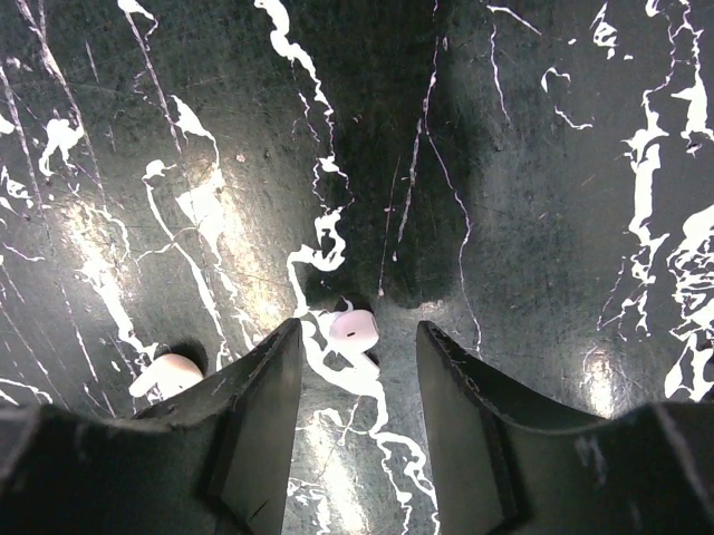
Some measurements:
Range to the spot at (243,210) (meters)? 0.146 meters
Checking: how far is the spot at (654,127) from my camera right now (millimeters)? 134 millimeters
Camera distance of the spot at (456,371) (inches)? 3.8 inches
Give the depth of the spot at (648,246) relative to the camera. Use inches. 5.9 inches
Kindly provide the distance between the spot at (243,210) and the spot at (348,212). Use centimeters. 3.5 centimeters
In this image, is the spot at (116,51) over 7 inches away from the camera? no
